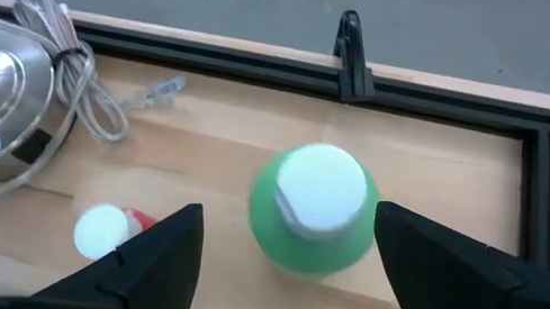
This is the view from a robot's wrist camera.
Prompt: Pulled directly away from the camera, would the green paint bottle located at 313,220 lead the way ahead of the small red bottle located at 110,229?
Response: No

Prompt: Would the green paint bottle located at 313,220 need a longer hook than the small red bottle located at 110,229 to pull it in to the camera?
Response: No

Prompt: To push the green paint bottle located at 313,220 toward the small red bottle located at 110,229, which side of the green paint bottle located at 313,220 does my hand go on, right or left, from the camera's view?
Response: Right

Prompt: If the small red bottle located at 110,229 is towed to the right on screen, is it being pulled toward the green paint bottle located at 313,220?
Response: Yes

